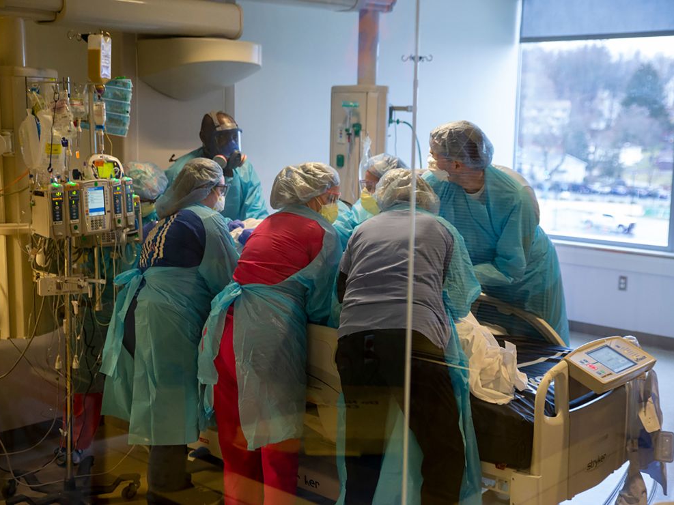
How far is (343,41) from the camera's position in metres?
2.71

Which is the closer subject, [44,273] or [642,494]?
[642,494]

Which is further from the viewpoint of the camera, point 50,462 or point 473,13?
point 50,462

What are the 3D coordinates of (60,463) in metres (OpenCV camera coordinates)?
(-1.03, 0.78, 2.98)

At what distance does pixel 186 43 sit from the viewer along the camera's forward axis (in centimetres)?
284

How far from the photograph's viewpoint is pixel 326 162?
2.69 metres

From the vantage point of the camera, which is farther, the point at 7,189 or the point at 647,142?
the point at 7,189

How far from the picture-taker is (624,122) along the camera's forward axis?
7.14 ft

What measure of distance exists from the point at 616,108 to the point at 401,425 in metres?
1.15

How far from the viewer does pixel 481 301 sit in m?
2.36

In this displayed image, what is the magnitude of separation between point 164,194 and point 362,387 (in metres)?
0.97

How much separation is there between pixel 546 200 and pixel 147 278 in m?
1.36

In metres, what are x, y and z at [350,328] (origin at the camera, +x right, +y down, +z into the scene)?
(0.04, 0.23, 2.46)

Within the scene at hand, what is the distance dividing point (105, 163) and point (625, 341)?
1.75m

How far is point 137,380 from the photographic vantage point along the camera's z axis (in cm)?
282

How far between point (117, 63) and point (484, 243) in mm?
1497

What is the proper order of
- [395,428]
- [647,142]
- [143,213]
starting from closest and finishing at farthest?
[647,142] < [395,428] < [143,213]

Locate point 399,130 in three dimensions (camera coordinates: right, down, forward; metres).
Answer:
(0.20, -0.39, 2.57)

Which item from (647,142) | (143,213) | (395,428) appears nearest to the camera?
(647,142)

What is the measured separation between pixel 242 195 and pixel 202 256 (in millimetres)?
280

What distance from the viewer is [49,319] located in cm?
287

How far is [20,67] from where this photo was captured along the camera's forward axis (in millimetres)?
2676

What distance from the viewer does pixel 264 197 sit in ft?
9.09
